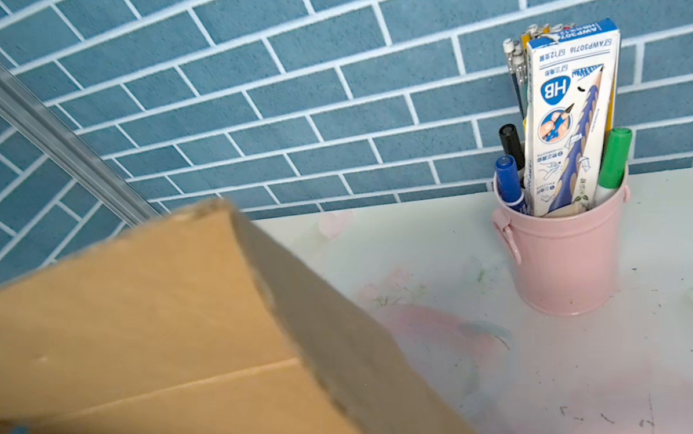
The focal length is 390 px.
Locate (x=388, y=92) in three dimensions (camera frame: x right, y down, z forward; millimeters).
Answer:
(50, -123, 439)

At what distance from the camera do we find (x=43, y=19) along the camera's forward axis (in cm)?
53.9

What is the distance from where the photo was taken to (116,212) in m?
0.73

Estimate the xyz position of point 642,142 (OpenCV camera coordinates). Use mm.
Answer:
(307, -75, 364)

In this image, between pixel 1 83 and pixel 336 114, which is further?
pixel 1 83

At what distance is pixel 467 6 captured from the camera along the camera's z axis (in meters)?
0.35

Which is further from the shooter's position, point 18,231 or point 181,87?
point 18,231

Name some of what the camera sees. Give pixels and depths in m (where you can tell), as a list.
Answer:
- paper box (165, 352)
- pen cup (565, 256): 0.267 m

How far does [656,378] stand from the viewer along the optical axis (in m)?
0.25

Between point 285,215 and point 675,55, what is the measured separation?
0.53 m

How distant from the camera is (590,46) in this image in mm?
215

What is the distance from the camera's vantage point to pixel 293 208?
634 millimetres

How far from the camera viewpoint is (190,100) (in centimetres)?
54.9

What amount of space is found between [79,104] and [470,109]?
52.0 cm

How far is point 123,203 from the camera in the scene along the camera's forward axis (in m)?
0.71

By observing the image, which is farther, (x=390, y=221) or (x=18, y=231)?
(x=18, y=231)

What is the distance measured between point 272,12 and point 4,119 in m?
0.42

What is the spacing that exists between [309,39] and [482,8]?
17.5cm
